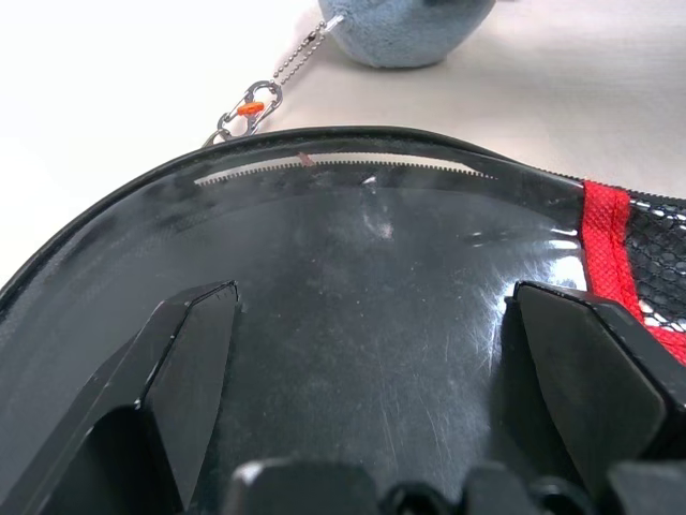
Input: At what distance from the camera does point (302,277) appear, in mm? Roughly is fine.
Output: 112
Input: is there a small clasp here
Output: Yes
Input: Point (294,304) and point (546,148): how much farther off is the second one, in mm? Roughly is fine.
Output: 56
